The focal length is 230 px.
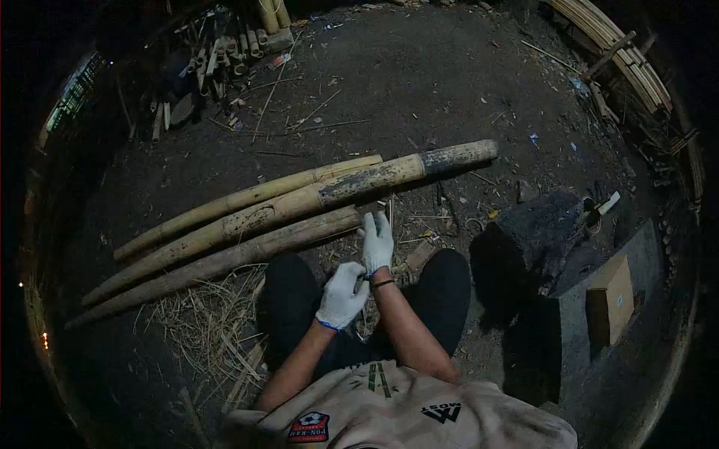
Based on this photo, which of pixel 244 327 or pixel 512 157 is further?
pixel 512 157

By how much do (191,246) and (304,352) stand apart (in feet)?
2.19

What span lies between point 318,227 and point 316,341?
0.43 metres

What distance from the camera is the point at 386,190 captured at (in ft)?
2.70

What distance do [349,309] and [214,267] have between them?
0.62 m

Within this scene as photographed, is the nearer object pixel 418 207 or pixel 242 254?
pixel 242 254

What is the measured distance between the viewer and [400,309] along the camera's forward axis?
0.43 metres

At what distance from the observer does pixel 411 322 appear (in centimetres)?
41.2

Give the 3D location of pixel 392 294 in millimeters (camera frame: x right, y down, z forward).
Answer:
(53, 126, 448)

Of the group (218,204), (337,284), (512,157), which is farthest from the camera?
(512,157)

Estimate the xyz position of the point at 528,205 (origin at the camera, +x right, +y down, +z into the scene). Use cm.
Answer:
(60.7, -9.9, 69.9)

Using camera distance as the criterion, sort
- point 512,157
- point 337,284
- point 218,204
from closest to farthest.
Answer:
point 337,284
point 218,204
point 512,157

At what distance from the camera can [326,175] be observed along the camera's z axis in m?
0.81

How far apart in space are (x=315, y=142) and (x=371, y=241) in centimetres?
62.5

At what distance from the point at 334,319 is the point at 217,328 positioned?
2.087 ft

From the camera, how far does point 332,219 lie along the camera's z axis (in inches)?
30.85

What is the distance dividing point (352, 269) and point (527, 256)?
0.55 m

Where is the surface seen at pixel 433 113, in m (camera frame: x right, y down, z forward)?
(0.307, -0.535, 0.910)

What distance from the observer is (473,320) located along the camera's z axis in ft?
2.61

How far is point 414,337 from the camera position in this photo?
1.293 feet

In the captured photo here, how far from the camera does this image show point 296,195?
2.511ft

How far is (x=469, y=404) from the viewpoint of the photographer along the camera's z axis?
212 mm

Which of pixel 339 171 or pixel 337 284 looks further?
pixel 339 171
